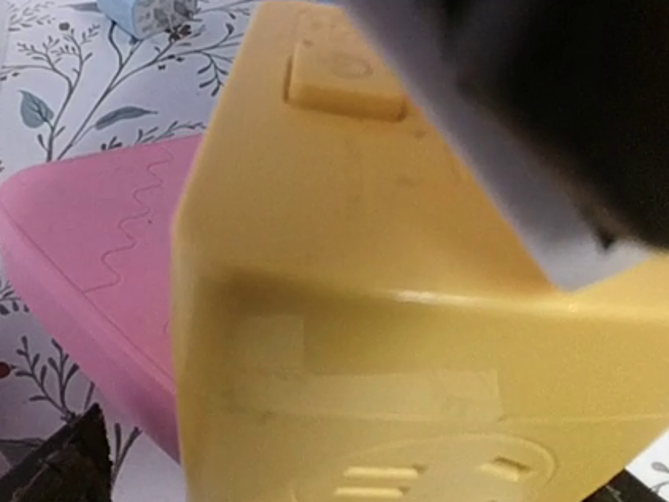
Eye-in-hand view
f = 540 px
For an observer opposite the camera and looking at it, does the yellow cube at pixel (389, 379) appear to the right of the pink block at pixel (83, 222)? No.
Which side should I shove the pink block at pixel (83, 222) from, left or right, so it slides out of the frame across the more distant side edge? Left.
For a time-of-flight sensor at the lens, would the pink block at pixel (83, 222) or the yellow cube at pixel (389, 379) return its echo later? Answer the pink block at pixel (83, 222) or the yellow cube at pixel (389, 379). The pink block.
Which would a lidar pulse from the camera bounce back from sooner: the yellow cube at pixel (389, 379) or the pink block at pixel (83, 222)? The yellow cube.
